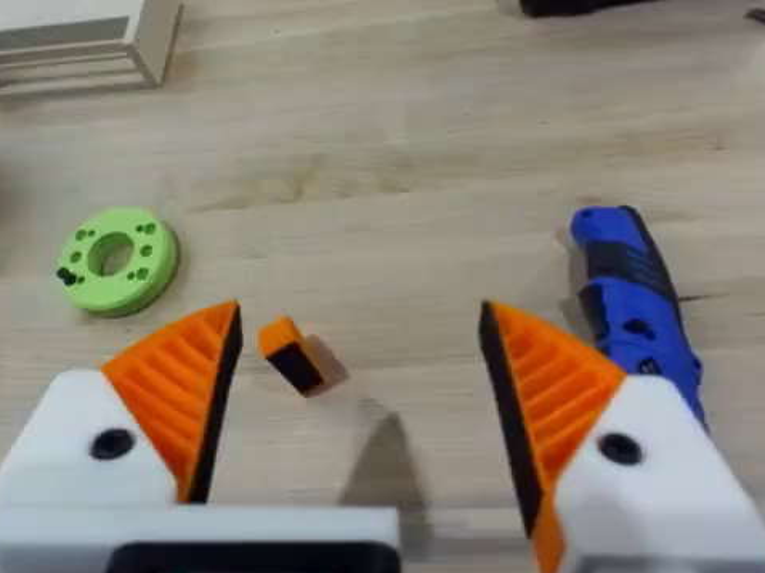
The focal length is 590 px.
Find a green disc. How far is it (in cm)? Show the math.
Position in the image: (117, 257)
Opposite edges: (76, 304), (160, 220)
Size in pixels = √((160 - 76)² + (304 - 220)²) = 119 px
True size ≈ 8.6 cm
Depth = focal length × true size / size in pixels = 590 × 8.6 / 119 = 42.6 cm
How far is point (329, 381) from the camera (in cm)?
39.2
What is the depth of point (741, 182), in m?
0.41
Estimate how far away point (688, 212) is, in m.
0.40
